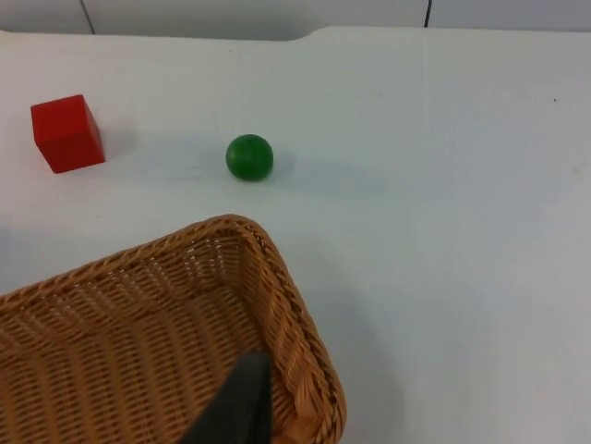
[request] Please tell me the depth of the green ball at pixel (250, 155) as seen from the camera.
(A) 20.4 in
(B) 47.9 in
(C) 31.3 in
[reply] A
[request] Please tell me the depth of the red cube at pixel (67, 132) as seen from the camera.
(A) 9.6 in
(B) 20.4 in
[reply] B
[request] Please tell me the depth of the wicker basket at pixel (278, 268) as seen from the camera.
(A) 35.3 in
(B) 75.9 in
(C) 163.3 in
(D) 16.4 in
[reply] D
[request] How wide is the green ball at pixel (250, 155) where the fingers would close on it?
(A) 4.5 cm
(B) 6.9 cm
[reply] A
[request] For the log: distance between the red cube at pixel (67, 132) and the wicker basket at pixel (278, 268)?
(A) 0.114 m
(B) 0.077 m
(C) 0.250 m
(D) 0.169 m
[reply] C
